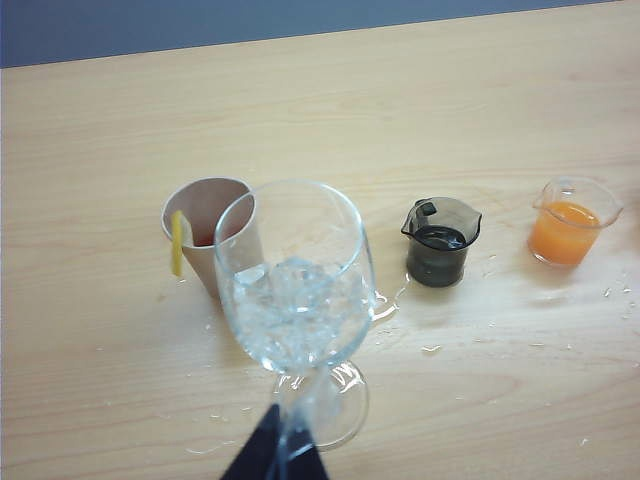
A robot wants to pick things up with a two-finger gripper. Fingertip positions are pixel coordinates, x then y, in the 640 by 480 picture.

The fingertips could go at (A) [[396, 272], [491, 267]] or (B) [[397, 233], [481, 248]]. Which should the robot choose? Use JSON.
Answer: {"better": "B", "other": "slips"}

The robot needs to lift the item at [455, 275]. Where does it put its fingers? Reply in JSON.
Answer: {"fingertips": [[391, 236], [485, 255]]}

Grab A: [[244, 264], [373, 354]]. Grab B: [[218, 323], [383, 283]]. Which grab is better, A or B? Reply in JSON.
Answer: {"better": "B", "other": "finger_hits_object"}

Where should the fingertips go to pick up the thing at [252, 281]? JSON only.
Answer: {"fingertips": [[217, 302], [382, 278]]}

